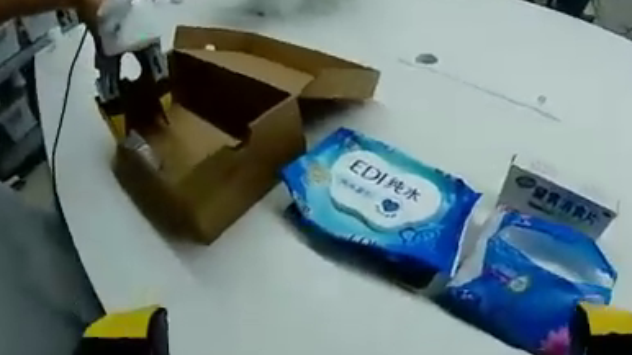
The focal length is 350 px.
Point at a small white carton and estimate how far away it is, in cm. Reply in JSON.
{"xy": [559, 195], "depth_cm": 28.4}
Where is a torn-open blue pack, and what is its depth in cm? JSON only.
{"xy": [539, 282], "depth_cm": 21.7}
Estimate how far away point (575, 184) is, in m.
0.281
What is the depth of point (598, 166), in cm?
38.2
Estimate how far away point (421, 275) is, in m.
0.290
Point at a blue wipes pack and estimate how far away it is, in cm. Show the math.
Position in the image: (377, 195)
Edges: (292, 162), (463, 232)
Span in the image = √((463 - 292)² + (232 - 162)²) = 185 px
Actual span ≈ 17.3 cm
Distance from the camera = focal length · actual span / span in the image = 350 · 17.3 / 185 = 32.7 cm
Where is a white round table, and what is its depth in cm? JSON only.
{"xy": [580, 69], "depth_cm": 57.8}
